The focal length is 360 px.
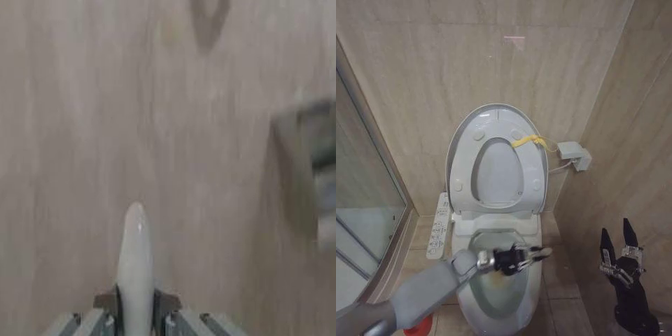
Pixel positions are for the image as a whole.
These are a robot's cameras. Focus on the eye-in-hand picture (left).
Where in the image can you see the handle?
(135, 249)

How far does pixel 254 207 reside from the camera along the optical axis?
548 millimetres

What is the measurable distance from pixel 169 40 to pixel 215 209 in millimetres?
204

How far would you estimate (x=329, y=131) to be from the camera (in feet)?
1.512

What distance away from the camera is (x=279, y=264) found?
21.56 inches

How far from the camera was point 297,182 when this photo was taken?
0.544 m

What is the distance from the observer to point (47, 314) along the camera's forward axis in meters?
0.627

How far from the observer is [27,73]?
613mm

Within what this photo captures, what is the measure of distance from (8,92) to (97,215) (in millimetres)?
232

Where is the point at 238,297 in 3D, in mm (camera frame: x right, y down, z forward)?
(104, 148, 552)

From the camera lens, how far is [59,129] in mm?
621

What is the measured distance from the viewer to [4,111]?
619mm

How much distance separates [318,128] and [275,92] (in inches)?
3.92

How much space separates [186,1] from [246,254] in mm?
297

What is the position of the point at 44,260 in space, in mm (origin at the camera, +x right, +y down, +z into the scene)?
(-229, 129, 633)
